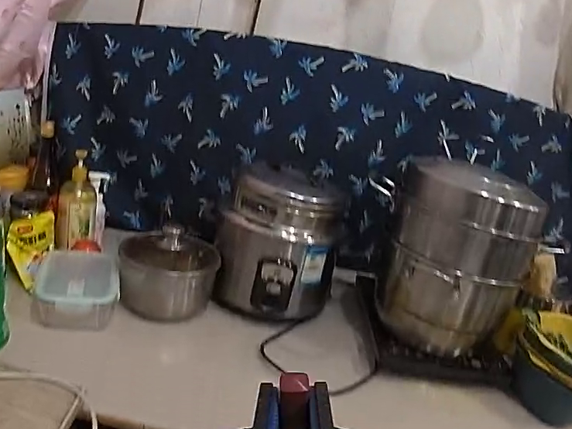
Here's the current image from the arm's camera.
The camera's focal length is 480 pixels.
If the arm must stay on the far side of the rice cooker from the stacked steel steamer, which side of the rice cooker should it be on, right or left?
left

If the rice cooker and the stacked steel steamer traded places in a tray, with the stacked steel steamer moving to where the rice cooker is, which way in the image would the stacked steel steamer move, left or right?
left

